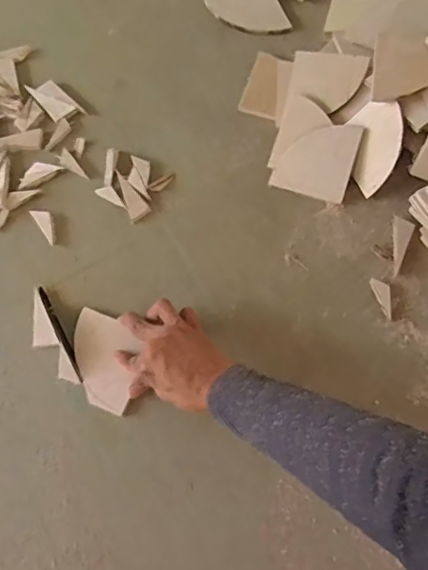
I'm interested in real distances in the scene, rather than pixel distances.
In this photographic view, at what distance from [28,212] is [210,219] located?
0.230 m

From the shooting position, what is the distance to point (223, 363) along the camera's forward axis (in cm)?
55.0

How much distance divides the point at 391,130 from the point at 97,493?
1.799 ft

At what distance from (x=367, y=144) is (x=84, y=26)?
1.434 ft

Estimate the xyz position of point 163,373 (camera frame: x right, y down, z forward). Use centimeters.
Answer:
(-5.0, 9.1, 54.3)

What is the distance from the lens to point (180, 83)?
76.3cm

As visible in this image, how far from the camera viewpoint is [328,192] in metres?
0.686

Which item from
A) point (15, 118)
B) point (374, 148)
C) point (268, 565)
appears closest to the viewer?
point (268, 565)

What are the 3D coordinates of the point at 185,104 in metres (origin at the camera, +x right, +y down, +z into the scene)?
(-0.038, -0.246, 0.751)

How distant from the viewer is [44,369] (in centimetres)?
62.6

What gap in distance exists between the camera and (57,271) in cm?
67.0

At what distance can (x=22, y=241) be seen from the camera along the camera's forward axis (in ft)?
2.247

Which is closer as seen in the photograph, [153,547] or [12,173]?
[153,547]

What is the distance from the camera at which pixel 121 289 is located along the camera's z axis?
66.2cm

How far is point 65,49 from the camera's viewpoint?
0.782 meters

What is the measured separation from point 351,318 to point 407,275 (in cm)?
9.3

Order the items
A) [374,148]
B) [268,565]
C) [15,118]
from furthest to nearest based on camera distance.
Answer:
[15,118] > [374,148] > [268,565]

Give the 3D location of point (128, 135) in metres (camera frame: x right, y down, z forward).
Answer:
(-0.113, -0.200, 0.739)

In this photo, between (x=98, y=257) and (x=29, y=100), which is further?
(x=29, y=100)

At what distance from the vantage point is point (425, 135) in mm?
654

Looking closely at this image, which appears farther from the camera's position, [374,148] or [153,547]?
[374,148]

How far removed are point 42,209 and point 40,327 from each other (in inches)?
6.22

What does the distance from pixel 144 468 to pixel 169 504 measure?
48 millimetres
